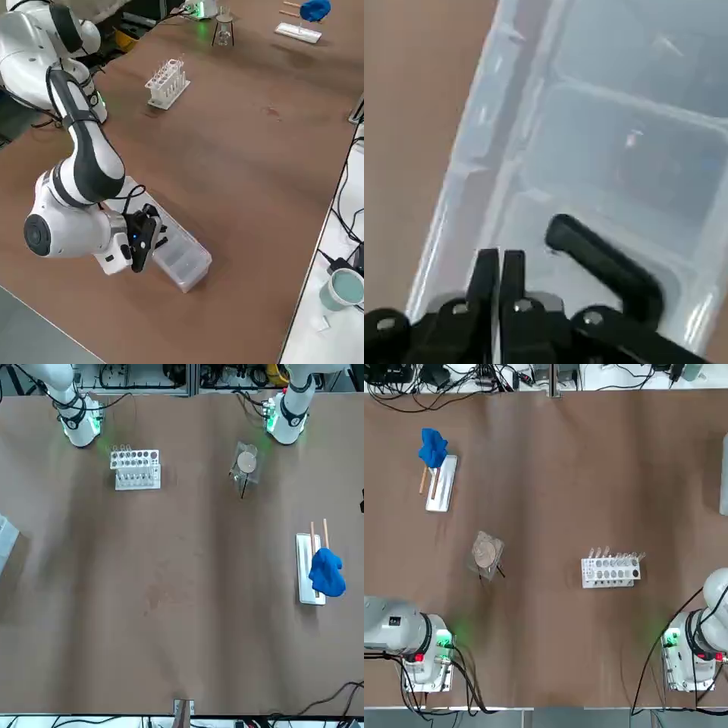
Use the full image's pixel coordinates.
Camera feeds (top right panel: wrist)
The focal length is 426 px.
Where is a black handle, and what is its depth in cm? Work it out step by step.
Position in the image: (603, 269)
Edge pixels: (554, 218), (662, 316)
Size in the image = √((662 - 554)² + (316 - 218)²) = 146 px
Physical size ≈ 5.3 cm
Depth = focal length · physical size / size in the image = 426 · 5.3 / 146 = 15.5 cm
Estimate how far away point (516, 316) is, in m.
0.104
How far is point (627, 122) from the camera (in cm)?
21.8
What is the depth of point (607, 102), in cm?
22.3
